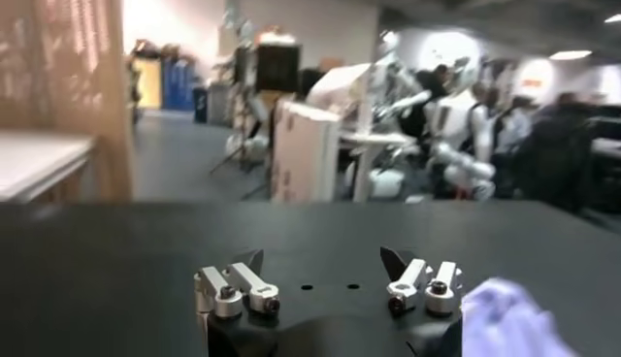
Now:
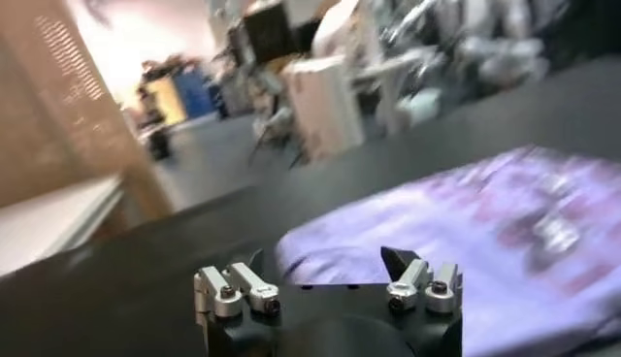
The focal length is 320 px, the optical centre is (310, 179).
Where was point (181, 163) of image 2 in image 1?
[144, 149]
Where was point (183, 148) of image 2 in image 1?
[149, 135]
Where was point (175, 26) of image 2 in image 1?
[187, 21]
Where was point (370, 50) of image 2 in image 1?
[361, 119]
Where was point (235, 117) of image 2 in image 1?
[210, 125]
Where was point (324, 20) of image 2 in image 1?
[327, 76]
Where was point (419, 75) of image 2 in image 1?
[394, 155]
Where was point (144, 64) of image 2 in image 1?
[138, 41]
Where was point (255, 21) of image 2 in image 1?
[266, 51]
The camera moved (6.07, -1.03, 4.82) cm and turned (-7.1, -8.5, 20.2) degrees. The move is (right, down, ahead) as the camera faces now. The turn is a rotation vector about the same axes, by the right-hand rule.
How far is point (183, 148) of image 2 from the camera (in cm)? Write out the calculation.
Match in image 1: (149, 135)
Lens distortion: small
With the camera's turn undone = (149, 135) rotated by (7.1, 8.5, -20.2) degrees = (191, 147)
Shift in x = 191 - 183 = 8 px, too small to triangulate
Estimated depth: about 491.4 cm
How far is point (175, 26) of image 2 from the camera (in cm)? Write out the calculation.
Match in image 1: (187, 21)
Lens distortion: small
With the camera's turn undone = (187, 21) rotated by (7.1, 8.5, -20.2) degrees = (179, 26)
Shift in x = 179 - 175 = 4 px, too small to triangulate
Estimated depth: about 570.0 cm
